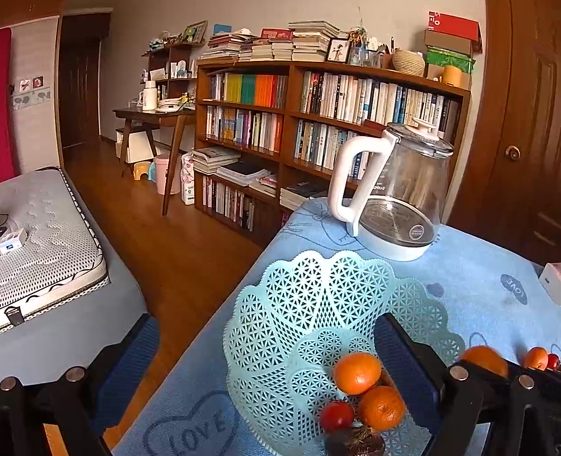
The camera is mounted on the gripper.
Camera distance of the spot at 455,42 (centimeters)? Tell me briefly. Somewhere near 73.1 cm.
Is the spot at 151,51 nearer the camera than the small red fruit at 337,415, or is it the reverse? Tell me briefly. the small red fruit at 337,415
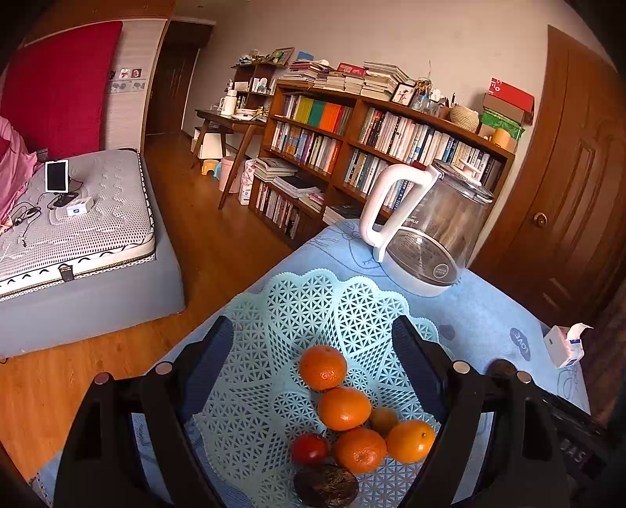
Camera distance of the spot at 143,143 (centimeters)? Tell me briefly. Somewhere near 250.3 cm.
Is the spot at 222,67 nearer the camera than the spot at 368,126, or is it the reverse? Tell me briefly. the spot at 368,126
